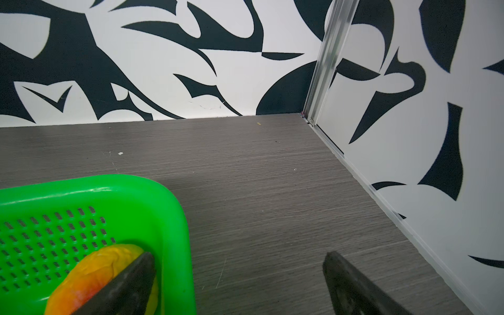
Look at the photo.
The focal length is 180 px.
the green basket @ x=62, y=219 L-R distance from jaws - 5.8 inches left
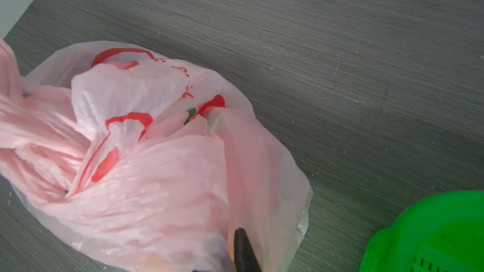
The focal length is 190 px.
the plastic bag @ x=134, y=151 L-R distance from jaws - 2.0 inches left
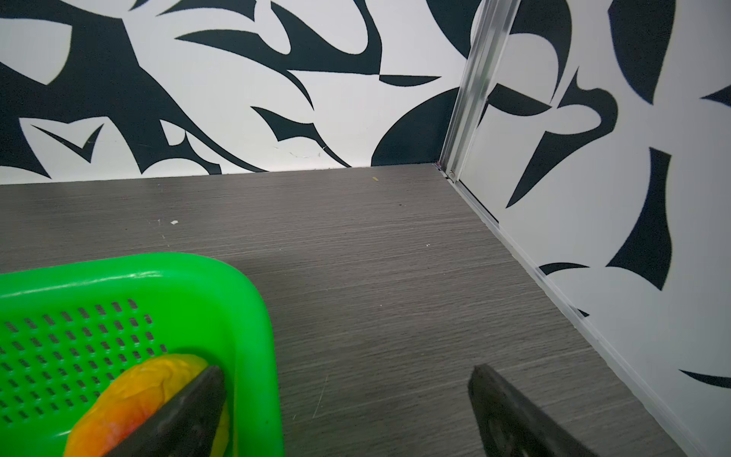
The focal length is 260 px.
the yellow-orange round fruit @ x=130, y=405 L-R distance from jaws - 3.9 inches left
